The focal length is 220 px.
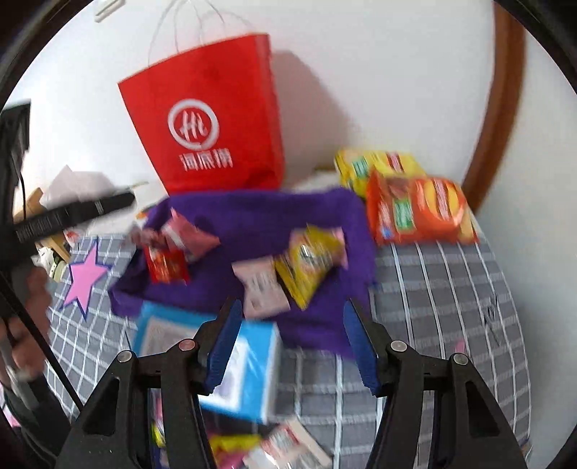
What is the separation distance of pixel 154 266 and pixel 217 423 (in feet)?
0.71

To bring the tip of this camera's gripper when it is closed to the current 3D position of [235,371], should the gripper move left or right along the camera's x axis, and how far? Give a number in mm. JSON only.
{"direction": "left", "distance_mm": 50}

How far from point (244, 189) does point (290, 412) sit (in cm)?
33.3

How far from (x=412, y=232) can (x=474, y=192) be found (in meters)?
0.35

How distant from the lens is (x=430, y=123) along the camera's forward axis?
1.138 feet

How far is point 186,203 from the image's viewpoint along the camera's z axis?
1.146 ft

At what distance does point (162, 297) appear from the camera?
0.27 meters

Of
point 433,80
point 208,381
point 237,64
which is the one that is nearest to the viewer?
point 208,381

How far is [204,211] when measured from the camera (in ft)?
1.14

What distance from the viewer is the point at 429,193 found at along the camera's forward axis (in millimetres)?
276

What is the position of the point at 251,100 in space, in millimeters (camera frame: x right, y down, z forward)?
(-53, -188, 241)

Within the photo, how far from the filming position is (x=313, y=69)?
0.29 meters

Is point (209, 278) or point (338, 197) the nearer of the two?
point (209, 278)

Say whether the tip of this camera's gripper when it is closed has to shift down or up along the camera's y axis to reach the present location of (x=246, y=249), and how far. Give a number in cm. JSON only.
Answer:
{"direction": "up", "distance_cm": 3.1}

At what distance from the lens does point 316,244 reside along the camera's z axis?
0.23 metres

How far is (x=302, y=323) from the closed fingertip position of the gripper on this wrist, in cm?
12.2

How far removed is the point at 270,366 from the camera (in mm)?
165

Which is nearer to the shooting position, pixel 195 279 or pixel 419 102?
pixel 195 279

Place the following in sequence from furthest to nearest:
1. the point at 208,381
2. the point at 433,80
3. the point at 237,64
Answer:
the point at 433,80 → the point at 237,64 → the point at 208,381

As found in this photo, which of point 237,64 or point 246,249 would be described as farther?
point 246,249

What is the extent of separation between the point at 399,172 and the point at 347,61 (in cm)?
22.0

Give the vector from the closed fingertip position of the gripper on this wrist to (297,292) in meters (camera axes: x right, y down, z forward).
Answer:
(0.004, 0.018, 0.125)

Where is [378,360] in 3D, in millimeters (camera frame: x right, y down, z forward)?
(31, 41, 68)

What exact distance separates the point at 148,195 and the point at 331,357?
0.50 m

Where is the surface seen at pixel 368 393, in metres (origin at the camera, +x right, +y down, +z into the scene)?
(0.079, 0.155, 0.185)

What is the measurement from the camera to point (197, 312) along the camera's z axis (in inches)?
9.97

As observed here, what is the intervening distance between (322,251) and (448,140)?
420 mm
